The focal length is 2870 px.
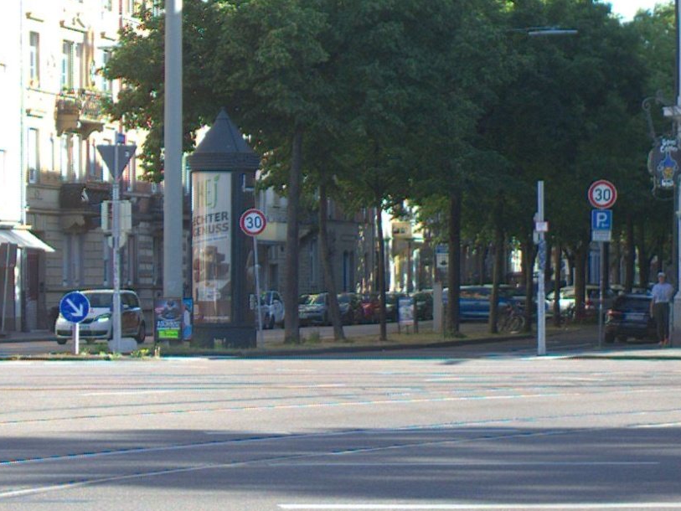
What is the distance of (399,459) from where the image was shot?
20.7 m

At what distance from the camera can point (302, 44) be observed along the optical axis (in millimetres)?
66123

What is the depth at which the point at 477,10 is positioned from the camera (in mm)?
69837

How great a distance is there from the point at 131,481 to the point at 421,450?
3.80 metres

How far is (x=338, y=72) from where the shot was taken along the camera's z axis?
6880cm

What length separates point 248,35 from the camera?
67.6m

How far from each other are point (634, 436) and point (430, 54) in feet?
151

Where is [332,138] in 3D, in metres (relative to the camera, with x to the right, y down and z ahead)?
(-0.21, -2.98, 73.64)

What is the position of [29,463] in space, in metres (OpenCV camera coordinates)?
(-2.22, 1.48, 20.40)

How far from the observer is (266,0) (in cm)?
6753

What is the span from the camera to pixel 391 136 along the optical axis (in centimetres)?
7424

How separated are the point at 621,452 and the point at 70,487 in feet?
16.9

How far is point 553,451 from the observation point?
2185 centimetres

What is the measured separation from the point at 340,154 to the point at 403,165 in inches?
225

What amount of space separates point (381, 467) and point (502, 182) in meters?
59.7

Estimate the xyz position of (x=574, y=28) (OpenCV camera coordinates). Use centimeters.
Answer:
(643, -619, 7972)

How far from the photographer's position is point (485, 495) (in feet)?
59.4
